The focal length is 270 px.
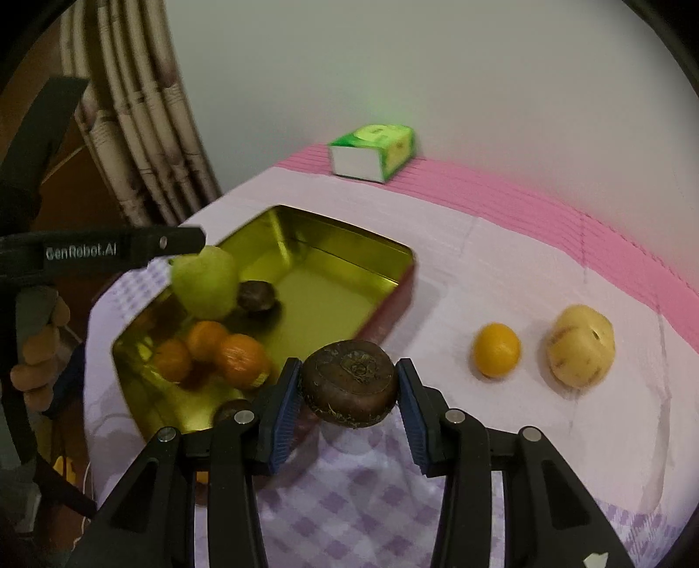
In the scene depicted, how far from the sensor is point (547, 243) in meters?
0.257

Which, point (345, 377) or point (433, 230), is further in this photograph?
point (433, 230)

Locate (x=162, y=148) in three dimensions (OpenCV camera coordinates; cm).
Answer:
(-72.1, -58.0, 74.6)

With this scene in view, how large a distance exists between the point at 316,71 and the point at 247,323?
519mm

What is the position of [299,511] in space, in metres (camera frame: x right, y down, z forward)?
(-0.030, 0.136, 0.129)

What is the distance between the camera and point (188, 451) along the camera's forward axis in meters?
0.061

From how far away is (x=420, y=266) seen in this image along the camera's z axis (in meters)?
0.256

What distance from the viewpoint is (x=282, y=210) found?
0.275m

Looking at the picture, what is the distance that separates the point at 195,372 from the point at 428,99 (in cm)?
49.7

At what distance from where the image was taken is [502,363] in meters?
0.155

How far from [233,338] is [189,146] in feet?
3.456

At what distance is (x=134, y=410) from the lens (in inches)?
5.39

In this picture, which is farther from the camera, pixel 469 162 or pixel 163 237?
pixel 469 162

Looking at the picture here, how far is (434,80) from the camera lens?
31.0cm

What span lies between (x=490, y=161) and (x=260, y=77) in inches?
22.64

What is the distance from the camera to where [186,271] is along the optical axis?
0.184 meters

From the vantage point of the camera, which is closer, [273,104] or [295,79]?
[295,79]
